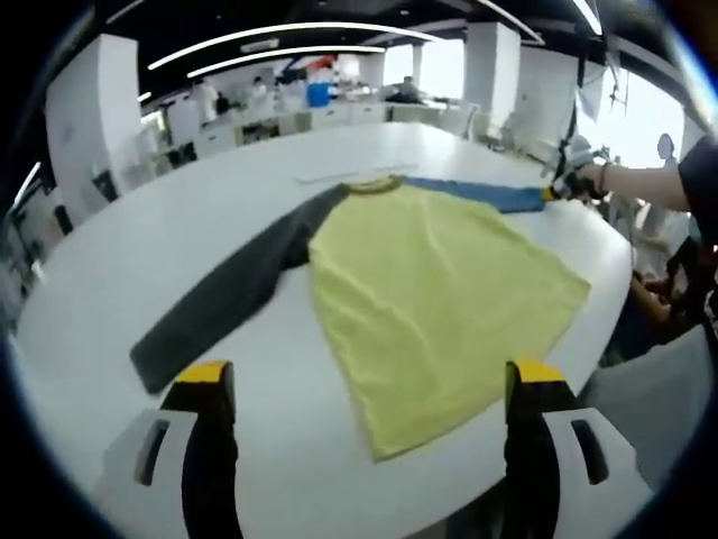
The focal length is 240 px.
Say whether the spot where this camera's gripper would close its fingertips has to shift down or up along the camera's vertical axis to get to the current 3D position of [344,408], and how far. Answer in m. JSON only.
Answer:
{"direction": "down", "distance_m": 0.067}

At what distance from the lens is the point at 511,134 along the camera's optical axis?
2709mm

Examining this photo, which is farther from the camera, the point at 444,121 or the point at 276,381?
the point at 444,121

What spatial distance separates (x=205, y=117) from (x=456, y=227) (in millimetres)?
4664

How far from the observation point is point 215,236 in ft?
1.135

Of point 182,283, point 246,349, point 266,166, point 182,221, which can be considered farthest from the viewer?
point 266,166

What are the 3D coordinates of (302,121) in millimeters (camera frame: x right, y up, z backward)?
(-718, 1554, -2207)

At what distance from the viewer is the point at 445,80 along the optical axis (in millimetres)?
3718

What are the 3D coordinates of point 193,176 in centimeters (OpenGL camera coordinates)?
(-59.3, 29.6, -61.1)

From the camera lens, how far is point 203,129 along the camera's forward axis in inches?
69.33

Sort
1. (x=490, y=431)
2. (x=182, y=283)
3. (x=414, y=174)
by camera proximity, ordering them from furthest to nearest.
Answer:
(x=414, y=174) → (x=182, y=283) → (x=490, y=431)

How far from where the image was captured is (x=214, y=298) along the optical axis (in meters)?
0.247

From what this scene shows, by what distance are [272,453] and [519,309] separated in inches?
11.52

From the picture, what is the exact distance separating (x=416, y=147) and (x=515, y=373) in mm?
760

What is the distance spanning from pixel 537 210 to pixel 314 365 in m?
0.530

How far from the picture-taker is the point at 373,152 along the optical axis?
0.654 m

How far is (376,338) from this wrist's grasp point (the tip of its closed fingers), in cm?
9.7

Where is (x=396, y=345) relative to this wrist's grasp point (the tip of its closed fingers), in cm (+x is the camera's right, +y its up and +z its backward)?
(2.9, -2.5, -8.8)

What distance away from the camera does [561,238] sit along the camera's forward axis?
35.0cm

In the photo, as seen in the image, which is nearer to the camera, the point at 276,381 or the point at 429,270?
the point at 276,381

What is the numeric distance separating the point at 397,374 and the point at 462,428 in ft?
0.251

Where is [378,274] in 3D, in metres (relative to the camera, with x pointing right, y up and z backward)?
(0.012, -0.012, -0.279)

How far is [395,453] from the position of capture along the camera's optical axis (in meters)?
0.139

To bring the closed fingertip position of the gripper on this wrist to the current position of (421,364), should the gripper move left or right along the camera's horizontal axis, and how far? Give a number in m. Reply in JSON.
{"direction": "right", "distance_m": 0.050}

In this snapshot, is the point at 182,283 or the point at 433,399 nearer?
the point at 433,399

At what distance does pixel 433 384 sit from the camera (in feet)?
0.597

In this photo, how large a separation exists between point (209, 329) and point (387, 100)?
296.4cm
